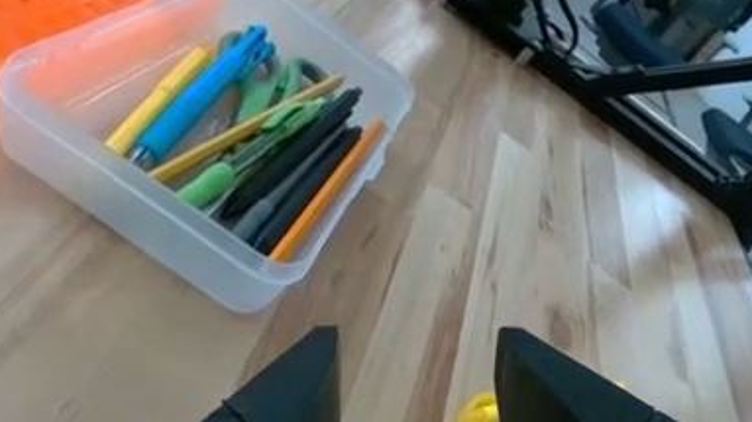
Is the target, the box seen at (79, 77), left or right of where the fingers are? Should be left.
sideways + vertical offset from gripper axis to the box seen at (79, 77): The gripper should go 13.8 cm left and 3.2 cm up.
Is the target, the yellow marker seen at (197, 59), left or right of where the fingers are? Should be left.
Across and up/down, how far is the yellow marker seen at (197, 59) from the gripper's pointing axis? Go 10.0 cm left and 3.6 cm up.
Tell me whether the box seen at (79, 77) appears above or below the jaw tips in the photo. In the photo, the box seen at (79, 77) is above the jaw tips.
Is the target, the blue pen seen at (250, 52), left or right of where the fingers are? Should be left.
